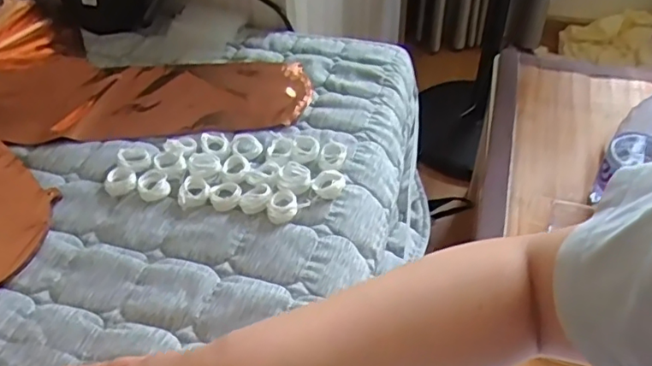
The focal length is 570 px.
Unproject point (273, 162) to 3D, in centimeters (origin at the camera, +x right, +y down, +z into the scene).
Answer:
(-5.0, -1.9, 54.2)

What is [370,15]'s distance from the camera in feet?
3.964

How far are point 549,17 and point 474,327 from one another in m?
2.015

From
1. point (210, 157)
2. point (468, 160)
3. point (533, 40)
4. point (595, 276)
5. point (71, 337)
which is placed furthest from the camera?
point (533, 40)

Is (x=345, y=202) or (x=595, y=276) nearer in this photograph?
(x=595, y=276)

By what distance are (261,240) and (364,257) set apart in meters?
0.093

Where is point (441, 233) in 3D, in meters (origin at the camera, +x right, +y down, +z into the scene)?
(0.289, 0.127, 1.421)

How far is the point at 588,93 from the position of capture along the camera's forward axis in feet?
4.175

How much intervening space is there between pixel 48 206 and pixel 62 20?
1.099ft

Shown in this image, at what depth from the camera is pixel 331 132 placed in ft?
1.901

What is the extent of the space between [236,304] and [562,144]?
89.6cm

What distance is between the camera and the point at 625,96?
1245 millimetres

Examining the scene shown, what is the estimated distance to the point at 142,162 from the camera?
1.798ft

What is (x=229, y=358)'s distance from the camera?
347 millimetres

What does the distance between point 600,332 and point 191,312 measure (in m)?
0.288

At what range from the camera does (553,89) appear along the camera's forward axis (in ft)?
4.014

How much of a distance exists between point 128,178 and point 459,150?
53.33 inches

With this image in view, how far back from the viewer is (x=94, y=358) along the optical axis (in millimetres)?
419

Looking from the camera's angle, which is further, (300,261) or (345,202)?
(345,202)

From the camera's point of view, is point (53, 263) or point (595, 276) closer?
point (595, 276)

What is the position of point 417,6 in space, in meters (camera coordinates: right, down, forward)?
(0.286, -0.549, 1.769)

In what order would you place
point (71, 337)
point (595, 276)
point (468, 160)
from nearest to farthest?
point (595, 276), point (71, 337), point (468, 160)

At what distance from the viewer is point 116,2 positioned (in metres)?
0.702
